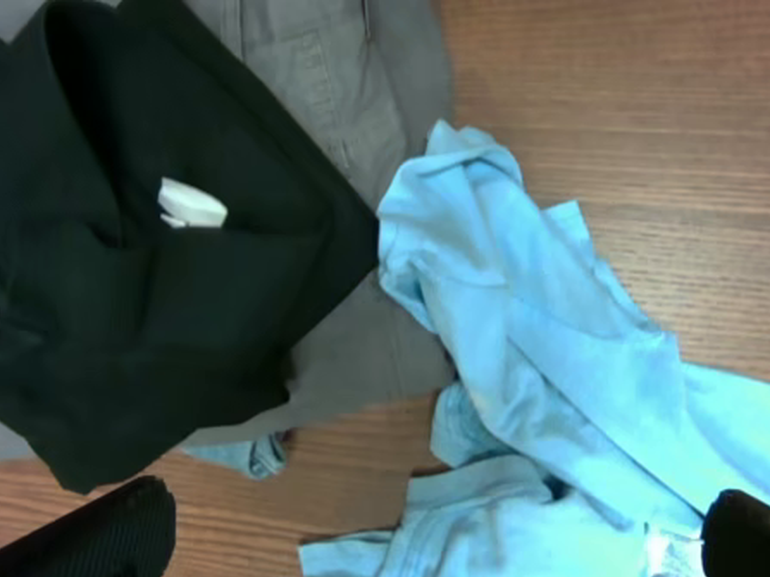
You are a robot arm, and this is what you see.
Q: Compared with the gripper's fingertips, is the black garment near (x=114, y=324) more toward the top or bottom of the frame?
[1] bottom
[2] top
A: 2
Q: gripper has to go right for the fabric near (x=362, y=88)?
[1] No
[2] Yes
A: 1
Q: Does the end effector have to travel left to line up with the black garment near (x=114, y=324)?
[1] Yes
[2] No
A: 1
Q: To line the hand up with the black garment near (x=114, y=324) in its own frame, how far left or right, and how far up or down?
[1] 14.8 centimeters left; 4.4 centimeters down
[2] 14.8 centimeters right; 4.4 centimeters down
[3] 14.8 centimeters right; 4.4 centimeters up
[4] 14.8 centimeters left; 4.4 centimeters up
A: 1
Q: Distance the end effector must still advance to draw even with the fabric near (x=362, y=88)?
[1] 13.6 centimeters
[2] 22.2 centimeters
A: 2
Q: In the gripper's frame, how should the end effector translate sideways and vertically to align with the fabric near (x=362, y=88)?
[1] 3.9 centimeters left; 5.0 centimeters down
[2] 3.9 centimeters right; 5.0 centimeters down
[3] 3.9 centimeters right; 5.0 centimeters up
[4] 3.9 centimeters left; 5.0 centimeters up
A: 4
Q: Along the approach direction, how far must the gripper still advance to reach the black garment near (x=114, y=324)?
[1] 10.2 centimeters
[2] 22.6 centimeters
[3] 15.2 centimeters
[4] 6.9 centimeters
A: 3
